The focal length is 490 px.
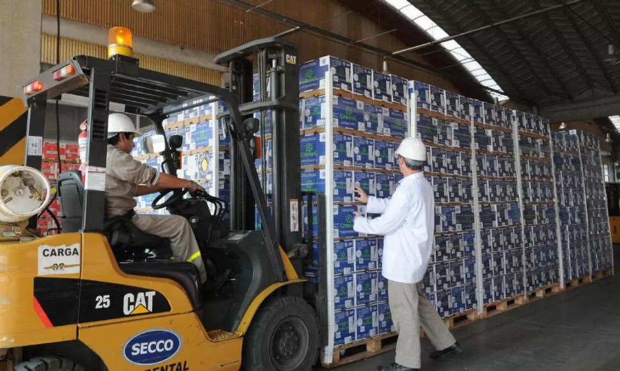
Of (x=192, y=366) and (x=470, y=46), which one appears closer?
(x=192, y=366)

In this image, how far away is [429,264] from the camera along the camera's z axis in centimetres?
597

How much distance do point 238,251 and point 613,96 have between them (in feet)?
65.9

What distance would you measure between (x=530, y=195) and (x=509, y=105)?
56.1ft

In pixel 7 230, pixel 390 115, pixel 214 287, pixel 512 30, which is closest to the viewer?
pixel 7 230

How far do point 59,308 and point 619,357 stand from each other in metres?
5.17

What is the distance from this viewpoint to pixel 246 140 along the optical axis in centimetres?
385

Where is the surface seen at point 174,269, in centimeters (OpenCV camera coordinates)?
(-93, 58, 339)

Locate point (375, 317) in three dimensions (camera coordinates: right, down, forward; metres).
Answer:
(0.69, 1.40, 5.21)

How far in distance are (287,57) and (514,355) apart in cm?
381

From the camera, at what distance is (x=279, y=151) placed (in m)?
4.50

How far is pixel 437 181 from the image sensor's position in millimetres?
6262

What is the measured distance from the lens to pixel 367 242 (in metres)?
5.20

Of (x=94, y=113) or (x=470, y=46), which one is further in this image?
(x=470, y=46)

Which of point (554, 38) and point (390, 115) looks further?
point (554, 38)

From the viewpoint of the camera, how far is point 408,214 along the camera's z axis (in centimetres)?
457

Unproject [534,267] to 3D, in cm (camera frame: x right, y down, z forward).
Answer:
(379, 138, 832)

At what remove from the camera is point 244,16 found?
541 inches

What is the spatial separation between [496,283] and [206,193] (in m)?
5.07

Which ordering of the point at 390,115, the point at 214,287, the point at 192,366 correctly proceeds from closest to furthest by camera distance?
the point at 192,366 → the point at 214,287 → the point at 390,115

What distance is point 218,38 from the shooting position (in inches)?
508

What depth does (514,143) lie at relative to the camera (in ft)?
26.7

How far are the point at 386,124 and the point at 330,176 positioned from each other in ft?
3.77
